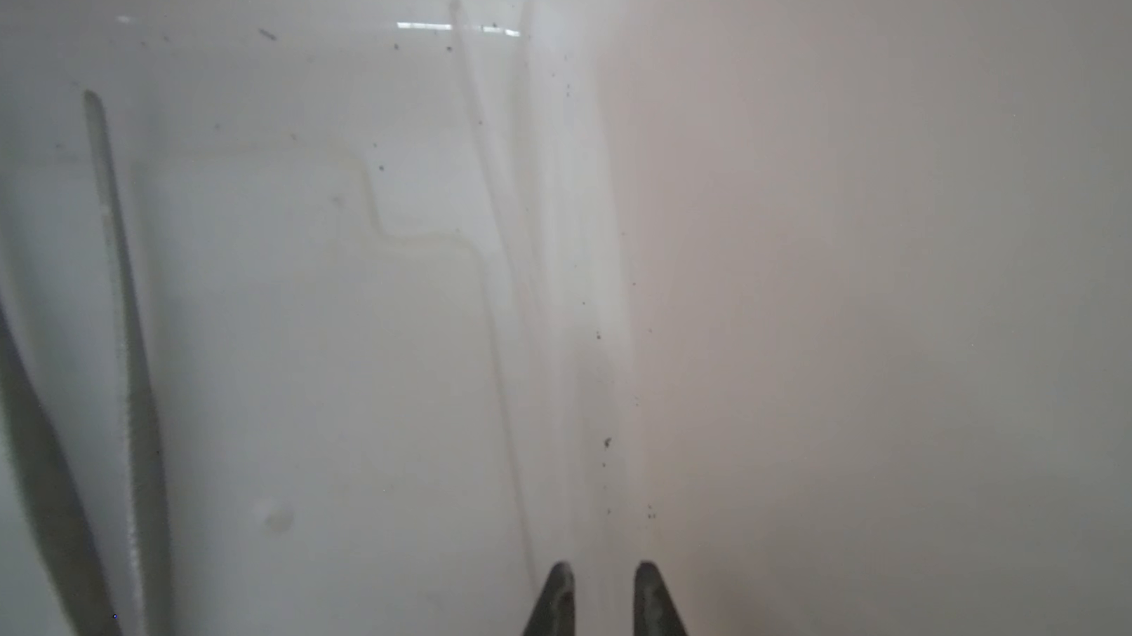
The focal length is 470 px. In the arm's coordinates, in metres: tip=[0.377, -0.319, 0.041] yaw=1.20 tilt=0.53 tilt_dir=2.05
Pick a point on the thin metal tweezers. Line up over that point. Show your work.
Thin metal tweezers: pixel (147, 449)
Where the gripper would land: (557, 527)
Gap right in the picture ≈ -0.080 m
Gap up in the picture ≈ 0.029 m
Picture right, in the arm's axes = (cos(yaw), sin(yaw)) = (cos(1.20), sin(1.20)) = (0.362, 0.932)
Picture up, in the arm's axes = (-sin(yaw), cos(yaw)) = (-0.932, 0.362)
Move = gap right · picture right + gap up · picture up = -0.080 · (0.362, 0.932) + 0.029 · (-0.932, 0.362) = (-0.056, -0.064) m
Goal = tip + move = (0.377, -0.319) + (-0.056, -0.064) = (0.321, -0.383) m
Length of the move = √((-0.056)² + (-0.064)²) = 0.085 m
Lined up before the move (within 0.02 m)? 0.085 ≥ 0.02, so no
